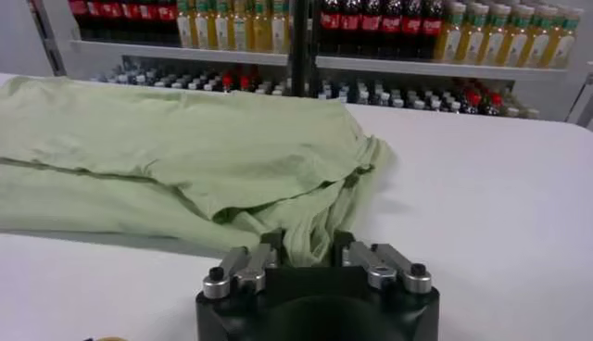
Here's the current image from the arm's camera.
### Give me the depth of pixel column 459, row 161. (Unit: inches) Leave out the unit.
13.1

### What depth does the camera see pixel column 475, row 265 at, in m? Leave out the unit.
0.220

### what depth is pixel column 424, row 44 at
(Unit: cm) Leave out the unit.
108.6

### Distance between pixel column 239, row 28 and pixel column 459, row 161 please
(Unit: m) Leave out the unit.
0.961

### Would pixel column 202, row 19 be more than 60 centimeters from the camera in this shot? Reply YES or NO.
YES.

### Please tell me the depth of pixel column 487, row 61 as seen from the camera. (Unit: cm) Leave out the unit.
107.6

